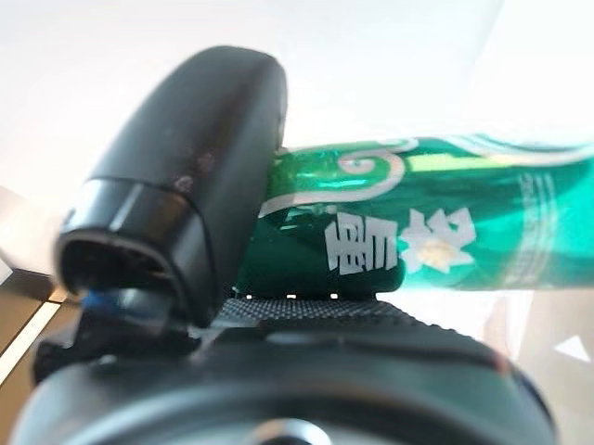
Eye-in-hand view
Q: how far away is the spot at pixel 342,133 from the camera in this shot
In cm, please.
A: Around 30 cm
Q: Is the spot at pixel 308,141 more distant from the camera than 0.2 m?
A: Yes
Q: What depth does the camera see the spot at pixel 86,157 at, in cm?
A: Around 39 cm
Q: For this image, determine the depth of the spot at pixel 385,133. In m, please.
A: Around 0.29 m
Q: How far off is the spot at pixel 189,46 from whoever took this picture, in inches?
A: Around 11 in
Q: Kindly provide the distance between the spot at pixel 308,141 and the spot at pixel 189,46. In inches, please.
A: Around 6 in
